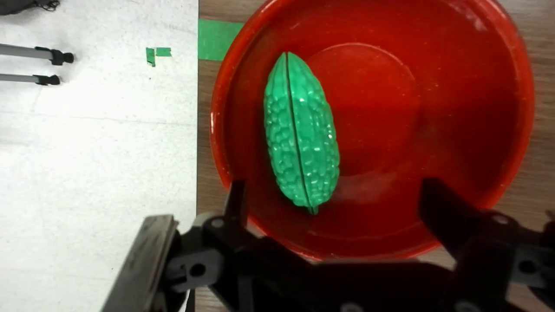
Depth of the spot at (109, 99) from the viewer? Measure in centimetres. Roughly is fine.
86
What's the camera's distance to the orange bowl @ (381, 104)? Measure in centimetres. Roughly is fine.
20
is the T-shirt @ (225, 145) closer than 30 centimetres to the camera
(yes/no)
no T-shirt in view
